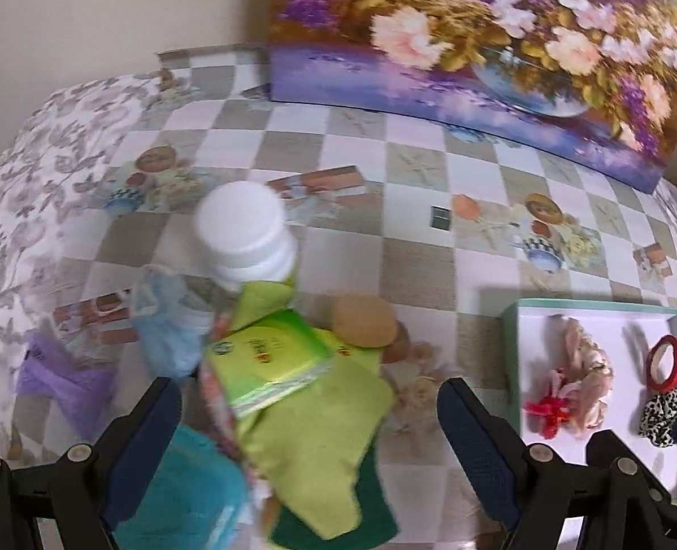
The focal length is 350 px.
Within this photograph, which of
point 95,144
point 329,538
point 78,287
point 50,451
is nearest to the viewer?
point 329,538

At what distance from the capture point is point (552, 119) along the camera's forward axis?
34.0cm

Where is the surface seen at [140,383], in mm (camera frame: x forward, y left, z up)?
(228, 152, -84)

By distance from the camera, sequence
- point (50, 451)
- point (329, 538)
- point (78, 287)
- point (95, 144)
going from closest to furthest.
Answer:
1. point (329, 538)
2. point (50, 451)
3. point (78, 287)
4. point (95, 144)

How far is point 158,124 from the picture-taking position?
35.9 centimetres

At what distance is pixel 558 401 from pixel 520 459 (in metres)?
0.204

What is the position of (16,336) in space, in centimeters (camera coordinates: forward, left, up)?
(22.9, 31.7, -5.9)

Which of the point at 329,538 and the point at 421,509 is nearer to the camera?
the point at 329,538

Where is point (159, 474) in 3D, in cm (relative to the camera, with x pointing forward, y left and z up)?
(13.0, 8.4, -9.6)

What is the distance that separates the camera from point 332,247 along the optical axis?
11.45 inches

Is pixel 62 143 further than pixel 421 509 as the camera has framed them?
Yes

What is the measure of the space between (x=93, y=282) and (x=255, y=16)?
0.404 m

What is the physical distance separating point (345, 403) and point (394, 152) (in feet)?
0.845

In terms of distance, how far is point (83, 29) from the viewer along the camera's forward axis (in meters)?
0.344

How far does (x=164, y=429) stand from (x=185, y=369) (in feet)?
0.448

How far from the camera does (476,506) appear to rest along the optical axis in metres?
0.203

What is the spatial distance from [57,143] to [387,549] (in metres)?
0.605

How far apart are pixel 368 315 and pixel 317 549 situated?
158 millimetres

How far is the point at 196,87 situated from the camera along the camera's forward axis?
0.392 meters

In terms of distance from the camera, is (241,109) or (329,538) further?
(241,109)

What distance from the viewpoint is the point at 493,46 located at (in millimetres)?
293

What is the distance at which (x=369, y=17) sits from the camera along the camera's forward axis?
29.3 cm

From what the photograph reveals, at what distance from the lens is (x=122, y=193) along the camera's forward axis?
1.012 ft
